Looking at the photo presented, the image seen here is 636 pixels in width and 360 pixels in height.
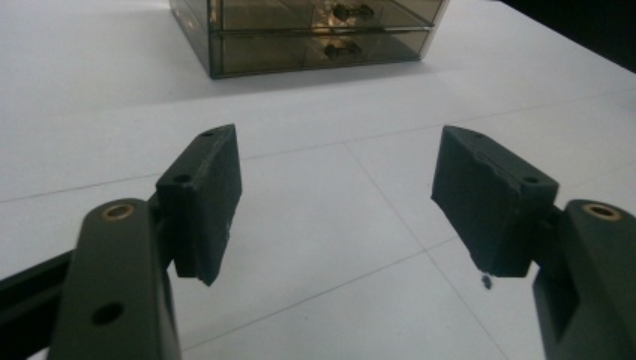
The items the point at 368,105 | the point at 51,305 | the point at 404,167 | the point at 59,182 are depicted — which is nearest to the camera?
the point at 51,305

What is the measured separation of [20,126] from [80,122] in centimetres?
2.7

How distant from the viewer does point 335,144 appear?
22.6 cm

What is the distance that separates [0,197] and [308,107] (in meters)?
0.182

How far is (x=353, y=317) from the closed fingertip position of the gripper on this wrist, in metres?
0.077

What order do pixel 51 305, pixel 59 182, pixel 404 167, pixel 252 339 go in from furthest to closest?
pixel 404 167 → pixel 59 182 → pixel 252 339 → pixel 51 305

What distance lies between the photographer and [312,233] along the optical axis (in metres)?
0.172

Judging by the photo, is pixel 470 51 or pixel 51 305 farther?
pixel 470 51

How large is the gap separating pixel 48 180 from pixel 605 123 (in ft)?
1.580

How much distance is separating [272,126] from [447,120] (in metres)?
0.155

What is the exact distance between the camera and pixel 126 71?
232mm

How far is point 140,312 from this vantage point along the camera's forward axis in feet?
0.164

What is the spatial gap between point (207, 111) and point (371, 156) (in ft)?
0.379

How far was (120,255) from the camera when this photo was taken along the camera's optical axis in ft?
0.200

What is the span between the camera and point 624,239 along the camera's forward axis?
0.063 meters

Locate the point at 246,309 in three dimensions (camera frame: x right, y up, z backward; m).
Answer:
(-0.030, -0.055, -0.138)

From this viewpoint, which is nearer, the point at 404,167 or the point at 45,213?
the point at 45,213

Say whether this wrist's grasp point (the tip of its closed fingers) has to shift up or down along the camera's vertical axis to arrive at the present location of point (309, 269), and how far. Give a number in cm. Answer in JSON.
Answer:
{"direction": "down", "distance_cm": 4.8}

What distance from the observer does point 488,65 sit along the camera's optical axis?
1.283 ft

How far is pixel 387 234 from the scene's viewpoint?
0.182 m

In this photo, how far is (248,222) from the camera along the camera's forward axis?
0.167 m

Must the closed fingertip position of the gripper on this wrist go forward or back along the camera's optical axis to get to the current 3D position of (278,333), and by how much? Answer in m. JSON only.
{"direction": "forward", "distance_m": 0.026}

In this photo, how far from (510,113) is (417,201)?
18.6 cm

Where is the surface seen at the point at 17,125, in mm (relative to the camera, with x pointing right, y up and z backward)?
(-163, 30, -175)

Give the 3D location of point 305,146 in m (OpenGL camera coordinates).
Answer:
(-0.009, 0.023, -0.217)

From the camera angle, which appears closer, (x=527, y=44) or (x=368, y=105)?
(x=368, y=105)

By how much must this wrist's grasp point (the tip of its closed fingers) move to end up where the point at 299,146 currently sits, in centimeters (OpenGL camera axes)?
(-1.7, 1.8, -10.8)
